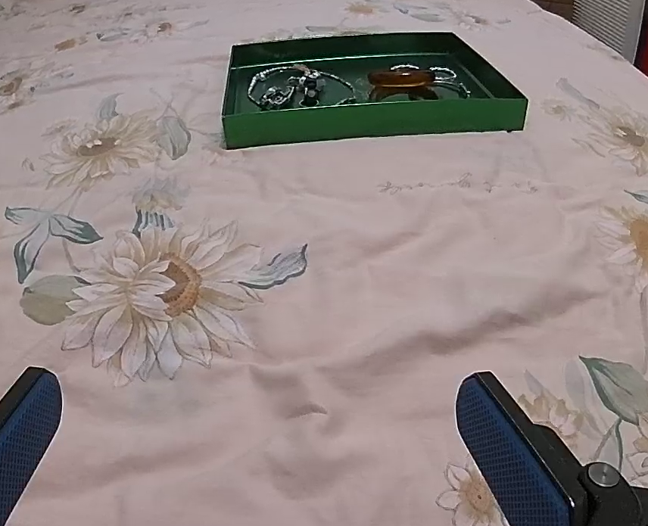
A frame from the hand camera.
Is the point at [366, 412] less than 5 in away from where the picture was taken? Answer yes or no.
No.
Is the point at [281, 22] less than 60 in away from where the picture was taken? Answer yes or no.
Yes.
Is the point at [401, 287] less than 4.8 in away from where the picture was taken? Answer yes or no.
No.
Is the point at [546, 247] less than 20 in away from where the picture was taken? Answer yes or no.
Yes.
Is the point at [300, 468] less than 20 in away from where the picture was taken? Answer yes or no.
Yes.
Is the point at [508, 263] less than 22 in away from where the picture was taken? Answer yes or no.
Yes.
